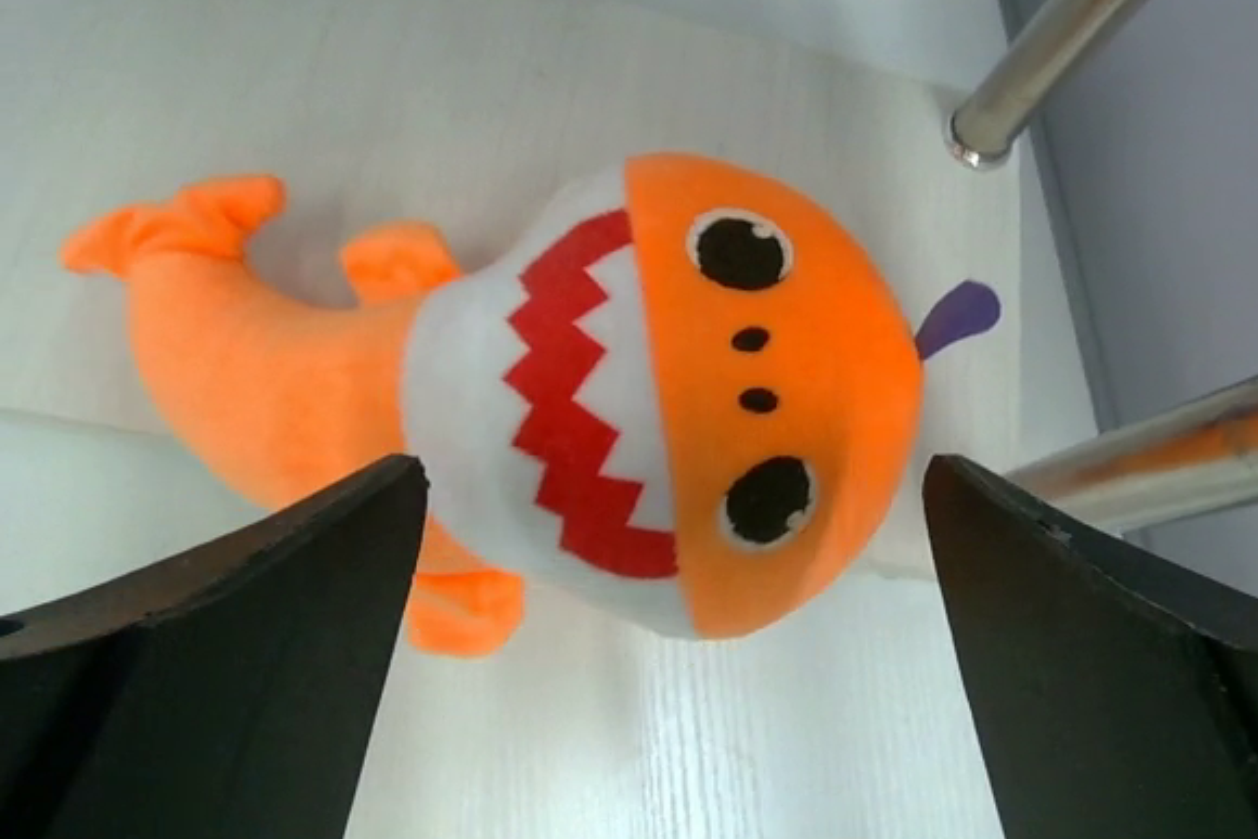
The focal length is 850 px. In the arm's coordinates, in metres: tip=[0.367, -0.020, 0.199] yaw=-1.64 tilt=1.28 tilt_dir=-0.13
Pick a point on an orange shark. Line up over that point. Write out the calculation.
Orange shark: at (649, 395)
Spot straight below the gripper: (656, 495)
Gap right in the image ≈ -0.002 m
Gap up in the image ≈ 0.018 m
Image right, in the arm's axes = (cos(yaw), sin(yaw)) = (cos(-1.64), sin(-1.64)) = (-0.069, -0.998)
Image up, in the arm's axes = (-sin(yaw), cos(yaw)) = (0.998, -0.069)
Move = gap right * image right + gap up * image up = -0.002 * (-0.069, -0.998) + 0.018 * (0.998, -0.069) = (0.018, 0.001) m
Goal = tip + move = (0.367, -0.020) + (0.018, 0.001) = (0.385, -0.019) m
Distance to move = sqrt(0.018^2 + 0.001^2) = 0.018 m
Lined up to begin with (within 0.02 m)? 0.018 < 0.02, so yes
